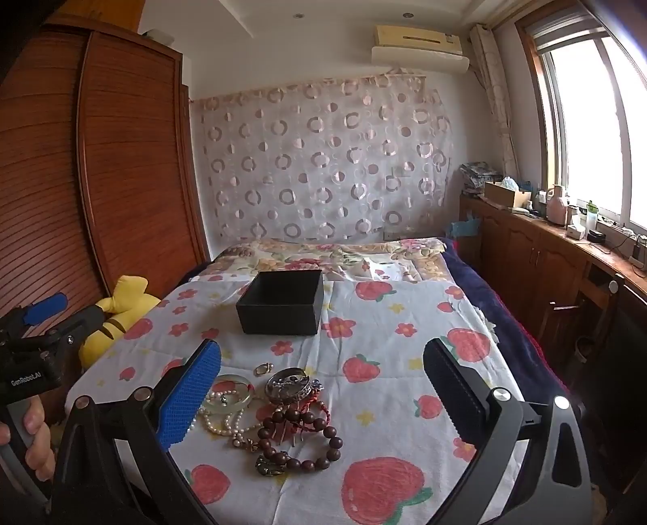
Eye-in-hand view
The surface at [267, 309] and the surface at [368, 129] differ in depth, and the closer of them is the surface at [267, 309].
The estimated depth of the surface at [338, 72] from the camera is 1.65 m.
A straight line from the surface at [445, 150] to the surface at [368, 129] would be 0.72 m long.
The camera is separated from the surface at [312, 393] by 0.26 m.
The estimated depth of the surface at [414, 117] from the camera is 1.75 m.
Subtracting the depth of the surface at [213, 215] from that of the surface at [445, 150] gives -0.44 m.
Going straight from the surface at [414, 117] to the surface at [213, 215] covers 2.11 m.
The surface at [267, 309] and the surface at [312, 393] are 0.15 m apart.
